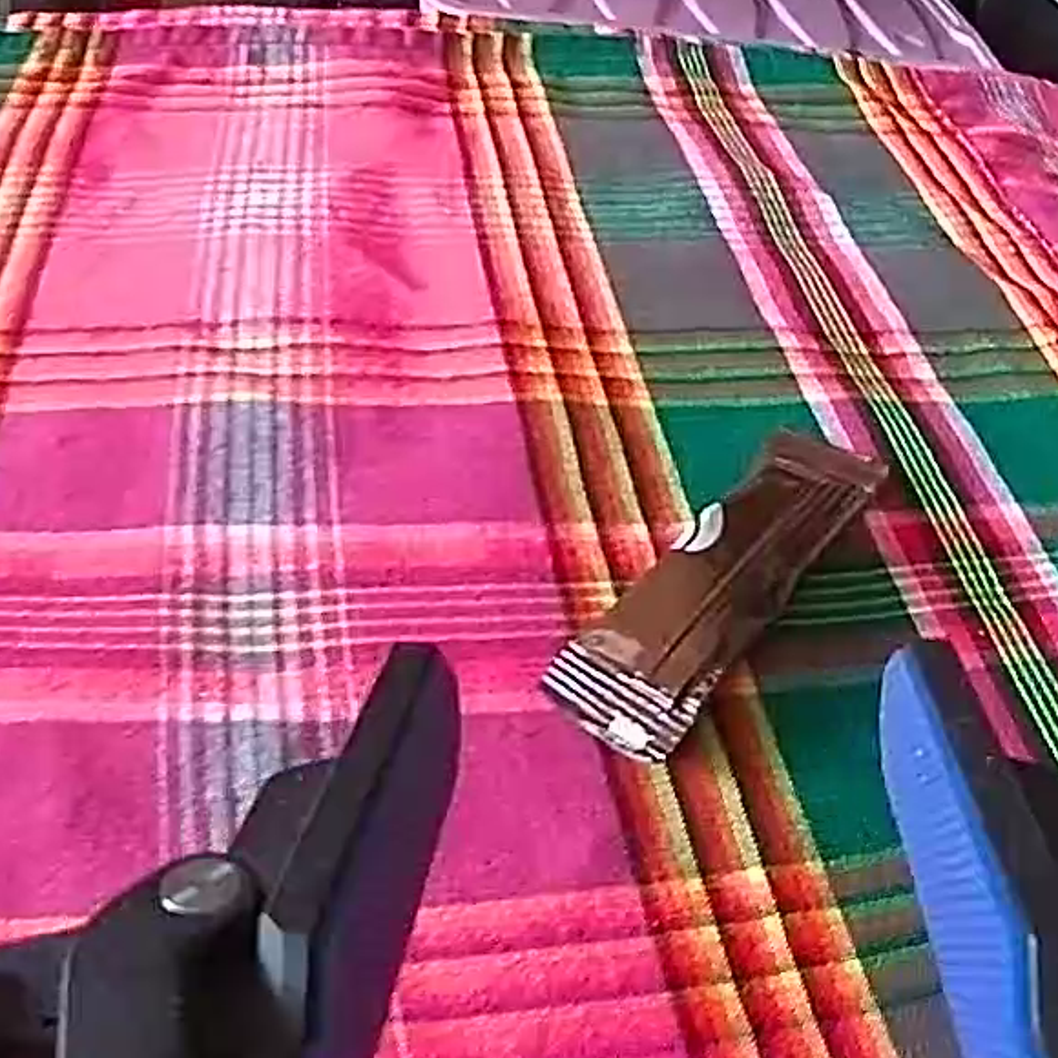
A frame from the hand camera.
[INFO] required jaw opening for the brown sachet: 2.2 centimeters
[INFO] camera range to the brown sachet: 18.3 centimeters
